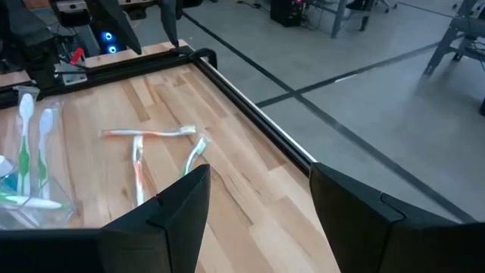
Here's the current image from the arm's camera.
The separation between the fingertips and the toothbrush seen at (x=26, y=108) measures thirty-five centimetres.
